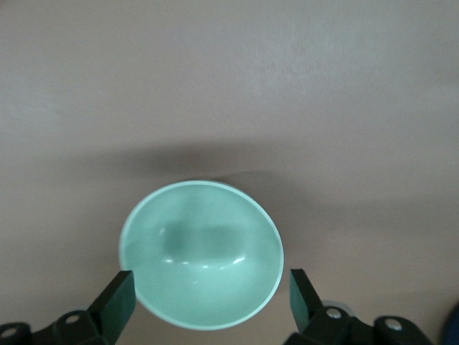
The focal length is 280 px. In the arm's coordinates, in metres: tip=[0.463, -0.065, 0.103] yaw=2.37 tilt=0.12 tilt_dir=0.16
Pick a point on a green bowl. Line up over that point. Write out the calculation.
Green bowl: at (201, 246)
Where the gripper would land: (226, 213)
Offset right in the image ~ -0.026 m
Offset up in the image ~ -0.036 m
Image right, in the arm's axes = (cos(yaw), sin(yaw)) = (cos(2.37), sin(2.37)) = (-0.717, 0.697)
Image up, in the arm's axes = (-sin(yaw), cos(yaw)) = (-0.697, -0.717)
Move = offset right * image right + offset up * image up = -0.026 * (-0.717, 0.697) + (-0.036) * (-0.697, -0.717) = (0.044, 0.008) m
New position = tip + move = (0.463, -0.065) + (0.044, 0.008) = (0.507, -0.057) m
Distance to move = sqrt(0.044**2 + 0.008**2) = 0.045 m
Lined up before the move (within 0.02 m)? 0.045 >= 0.02, so no
